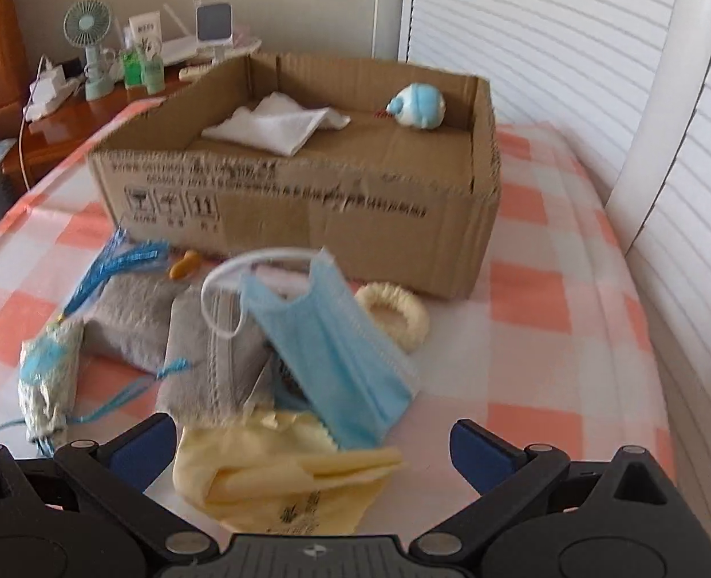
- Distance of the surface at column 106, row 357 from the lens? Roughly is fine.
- 215 mm.
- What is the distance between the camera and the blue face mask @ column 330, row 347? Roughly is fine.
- 157 mm.
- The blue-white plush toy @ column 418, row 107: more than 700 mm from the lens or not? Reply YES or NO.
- NO.
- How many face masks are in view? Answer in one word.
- One
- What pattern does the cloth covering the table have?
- It has a checked pattern of pinkish-red and white squares.
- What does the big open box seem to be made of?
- Brown corrugated cardboard
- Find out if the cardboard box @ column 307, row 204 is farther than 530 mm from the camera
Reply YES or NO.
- NO.
